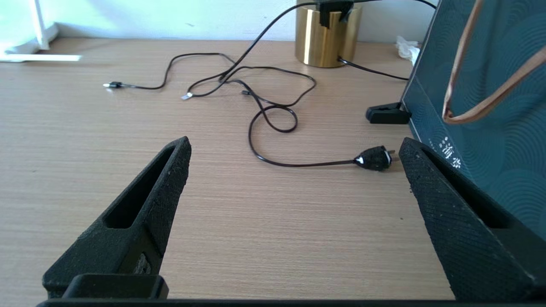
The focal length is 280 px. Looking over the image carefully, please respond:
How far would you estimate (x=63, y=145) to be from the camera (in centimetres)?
39.9

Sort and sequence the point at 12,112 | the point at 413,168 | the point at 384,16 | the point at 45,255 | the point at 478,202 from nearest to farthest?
the point at 478,202
the point at 413,168
the point at 45,255
the point at 12,112
the point at 384,16

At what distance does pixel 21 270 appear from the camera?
27.7 centimetres

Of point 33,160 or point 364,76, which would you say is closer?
point 33,160

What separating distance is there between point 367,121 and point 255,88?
199 millimetres

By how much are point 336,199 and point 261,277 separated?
12.5 cm

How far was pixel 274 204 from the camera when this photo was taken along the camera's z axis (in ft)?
1.06

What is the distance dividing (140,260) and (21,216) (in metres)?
0.36

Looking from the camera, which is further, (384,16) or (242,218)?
(384,16)

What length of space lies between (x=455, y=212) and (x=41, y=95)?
0.63m

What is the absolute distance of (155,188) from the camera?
8.7cm

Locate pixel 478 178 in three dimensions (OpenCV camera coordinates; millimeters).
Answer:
(205, 24, 273)

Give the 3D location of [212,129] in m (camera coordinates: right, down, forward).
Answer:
(-0.094, -0.038, 0.416)

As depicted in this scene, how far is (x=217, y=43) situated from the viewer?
1.998 ft

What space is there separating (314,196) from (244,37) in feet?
1.44

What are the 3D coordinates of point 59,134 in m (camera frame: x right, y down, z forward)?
(-0.327, -0.030, 0.415)

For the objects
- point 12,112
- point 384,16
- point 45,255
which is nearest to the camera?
point 45,255

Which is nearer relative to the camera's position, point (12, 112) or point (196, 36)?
point (12, 112)

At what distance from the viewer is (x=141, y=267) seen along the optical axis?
7.5 cm

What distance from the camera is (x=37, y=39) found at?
0.57 metres

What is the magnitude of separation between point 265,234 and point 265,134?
0.516ft

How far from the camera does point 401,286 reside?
0.846ft

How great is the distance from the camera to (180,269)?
0.894 ft
